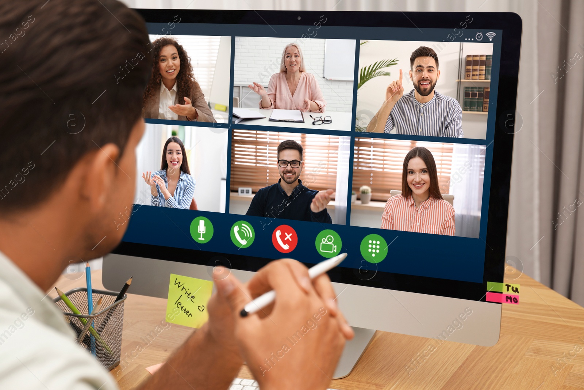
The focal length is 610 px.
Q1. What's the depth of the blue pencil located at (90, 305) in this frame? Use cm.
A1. ~89.1 cm

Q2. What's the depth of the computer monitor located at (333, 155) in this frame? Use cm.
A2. ~85.2 cm

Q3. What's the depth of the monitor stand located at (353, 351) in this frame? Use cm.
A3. ~91.7 cm

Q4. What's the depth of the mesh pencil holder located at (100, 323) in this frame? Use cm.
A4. ~86.1 cm

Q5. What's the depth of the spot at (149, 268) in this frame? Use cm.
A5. ~94.7 cm

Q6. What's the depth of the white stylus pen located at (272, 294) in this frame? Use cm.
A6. ~61.4 cm

